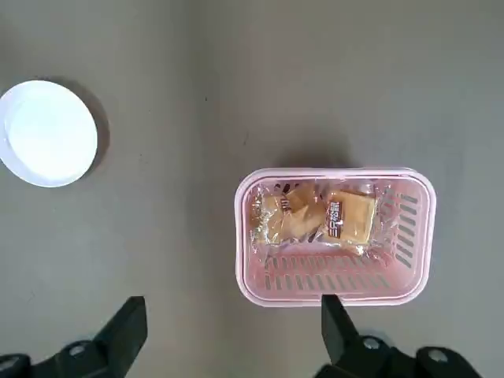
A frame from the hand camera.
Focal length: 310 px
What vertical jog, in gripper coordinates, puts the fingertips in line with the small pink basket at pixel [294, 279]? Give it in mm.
Shift 129 millimetres down.
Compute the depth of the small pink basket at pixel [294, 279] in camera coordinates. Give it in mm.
Maybe 496 millimetres.
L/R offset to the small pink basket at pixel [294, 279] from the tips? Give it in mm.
It's 76 millimetres to the right.
